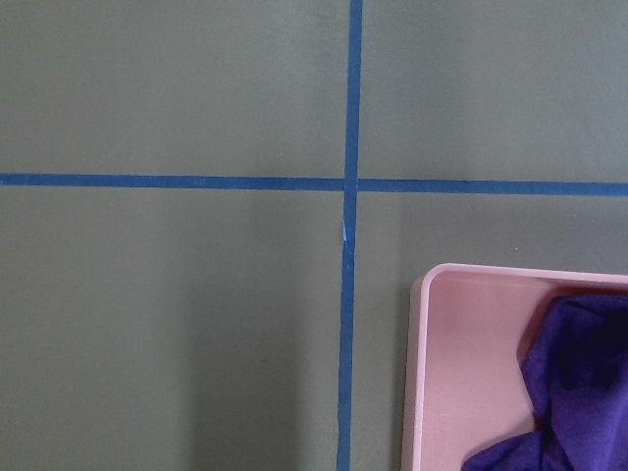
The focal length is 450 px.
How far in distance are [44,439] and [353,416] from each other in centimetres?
24.9

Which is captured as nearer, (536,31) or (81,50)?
(536,31)

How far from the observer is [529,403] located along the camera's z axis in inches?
13.32

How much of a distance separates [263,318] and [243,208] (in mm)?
89

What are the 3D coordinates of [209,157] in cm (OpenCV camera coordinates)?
(-8.6, -6.2, 36.9)

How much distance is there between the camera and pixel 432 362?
0.344 meters

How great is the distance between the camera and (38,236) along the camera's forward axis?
0.374 m

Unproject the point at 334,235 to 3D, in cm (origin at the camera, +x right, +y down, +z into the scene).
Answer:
(1.5, 0.2, 35.8)

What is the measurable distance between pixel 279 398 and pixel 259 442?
0.037 metres

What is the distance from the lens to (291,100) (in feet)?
1.204

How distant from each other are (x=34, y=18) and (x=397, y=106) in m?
0.318

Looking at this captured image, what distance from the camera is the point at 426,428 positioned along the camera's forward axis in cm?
34.2

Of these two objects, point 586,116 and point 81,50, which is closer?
point 586,116

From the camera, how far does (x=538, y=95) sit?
0.354 m

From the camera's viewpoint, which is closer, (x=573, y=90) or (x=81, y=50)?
(x=573, y=90)

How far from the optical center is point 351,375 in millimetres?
351

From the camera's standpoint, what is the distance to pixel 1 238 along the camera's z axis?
376 millimetres

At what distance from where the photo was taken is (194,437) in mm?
356

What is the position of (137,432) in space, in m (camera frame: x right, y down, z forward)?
(-0.141, 0.157, 0.359)

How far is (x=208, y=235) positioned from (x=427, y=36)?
0.237 meters

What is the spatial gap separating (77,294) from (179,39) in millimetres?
226
